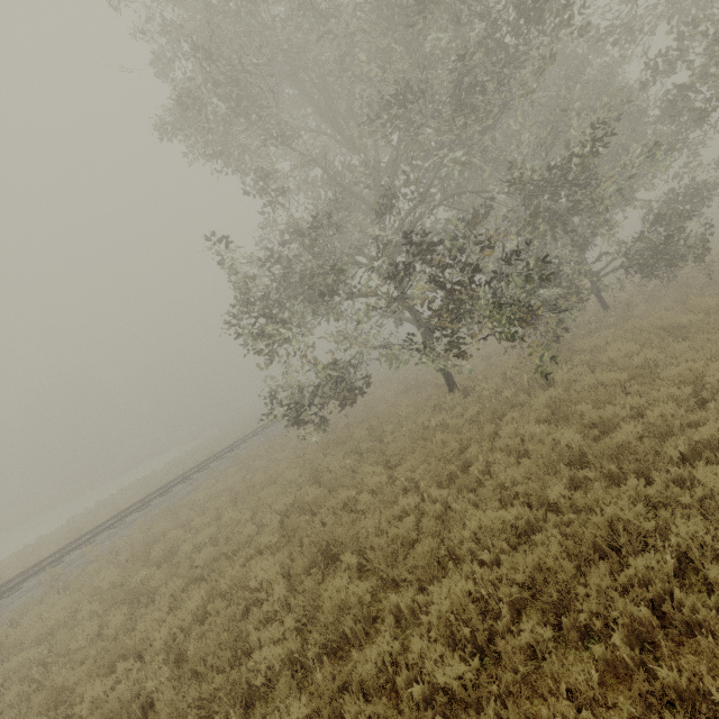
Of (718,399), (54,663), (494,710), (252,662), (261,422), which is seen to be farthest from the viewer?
(261,422)

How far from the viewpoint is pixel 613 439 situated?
6.02 meters

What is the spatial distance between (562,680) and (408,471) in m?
5.33

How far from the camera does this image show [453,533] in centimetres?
591

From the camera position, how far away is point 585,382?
360 inches

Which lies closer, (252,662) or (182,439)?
(252,662)

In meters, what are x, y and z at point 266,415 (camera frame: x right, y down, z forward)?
(-2.98, 1.79, 11.55)

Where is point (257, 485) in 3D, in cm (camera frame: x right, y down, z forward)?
(-391, 486, 1382)

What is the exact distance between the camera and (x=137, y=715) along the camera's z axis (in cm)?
523

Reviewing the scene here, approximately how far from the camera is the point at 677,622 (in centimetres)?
347

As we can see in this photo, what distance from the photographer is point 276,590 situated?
6.09 m

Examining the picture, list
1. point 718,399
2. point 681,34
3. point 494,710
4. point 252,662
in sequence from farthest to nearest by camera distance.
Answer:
1. point 681,34
2. point 718,399
3. point 252,662
4. point 494,710

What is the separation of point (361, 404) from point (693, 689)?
16924 mm

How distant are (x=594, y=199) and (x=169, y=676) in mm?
15149

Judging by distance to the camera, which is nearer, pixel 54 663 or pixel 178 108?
pixel 54 663

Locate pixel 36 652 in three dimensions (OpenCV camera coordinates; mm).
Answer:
(-7177, 6503, 7988)

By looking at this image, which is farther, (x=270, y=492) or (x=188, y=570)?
(x=270, y=492)

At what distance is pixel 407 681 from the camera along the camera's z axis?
401cm

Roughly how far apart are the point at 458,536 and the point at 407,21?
13.1m

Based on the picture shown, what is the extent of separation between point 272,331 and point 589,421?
24.7ft

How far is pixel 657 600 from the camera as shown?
3.75m
